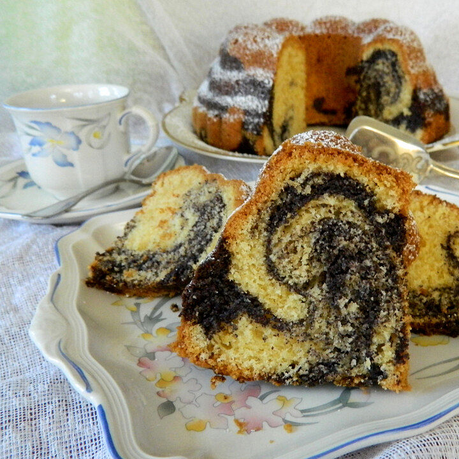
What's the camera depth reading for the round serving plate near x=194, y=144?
669 millimeters.
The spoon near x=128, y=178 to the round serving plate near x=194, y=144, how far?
63 millimeters.
